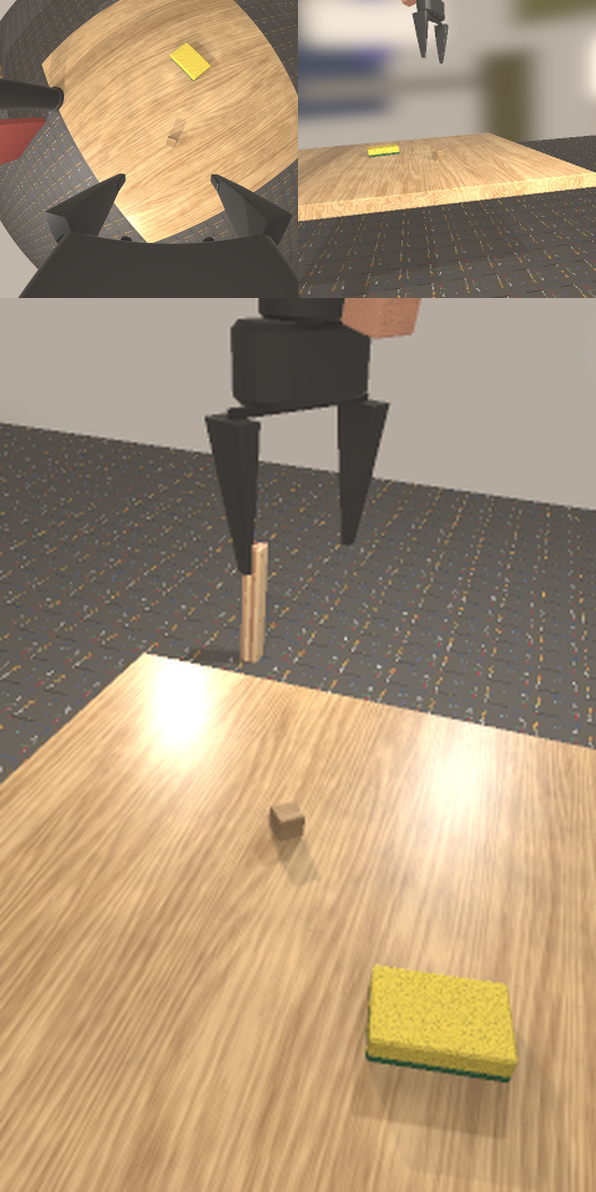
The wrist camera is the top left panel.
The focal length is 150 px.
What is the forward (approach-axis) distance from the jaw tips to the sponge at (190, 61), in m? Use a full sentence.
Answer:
The forward distance from the fingertips along the approach axis to the sponge at (190, 61) is 0.254 m.
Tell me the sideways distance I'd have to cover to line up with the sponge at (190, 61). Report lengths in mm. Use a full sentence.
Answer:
The left/right displacement of the sponge at (190, 61) relative to the tool tip is 61 mm to the right.
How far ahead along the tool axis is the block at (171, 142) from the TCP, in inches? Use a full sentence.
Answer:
Depth-wise, along the approach, the block at (171, 142) lies in front of the fingers by 9.8 in.
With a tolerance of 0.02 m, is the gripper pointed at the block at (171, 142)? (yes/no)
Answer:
Yes.
